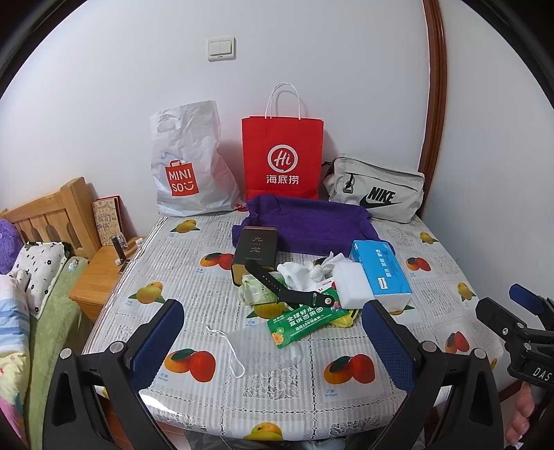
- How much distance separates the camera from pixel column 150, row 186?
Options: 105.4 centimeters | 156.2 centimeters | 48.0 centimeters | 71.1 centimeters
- 71.1 centimeters
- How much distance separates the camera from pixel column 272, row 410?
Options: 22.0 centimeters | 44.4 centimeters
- 22.0 centimeters
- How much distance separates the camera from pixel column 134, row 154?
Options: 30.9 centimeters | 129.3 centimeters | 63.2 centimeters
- 63.2 centimeters
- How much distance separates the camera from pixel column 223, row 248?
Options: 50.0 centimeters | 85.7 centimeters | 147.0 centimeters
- 50.0 centimeters
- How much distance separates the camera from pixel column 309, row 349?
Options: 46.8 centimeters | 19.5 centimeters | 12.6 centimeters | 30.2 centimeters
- 30.2 centimeters
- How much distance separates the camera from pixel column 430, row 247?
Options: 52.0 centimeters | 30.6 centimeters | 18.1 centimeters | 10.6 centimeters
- 52.0 centimeters
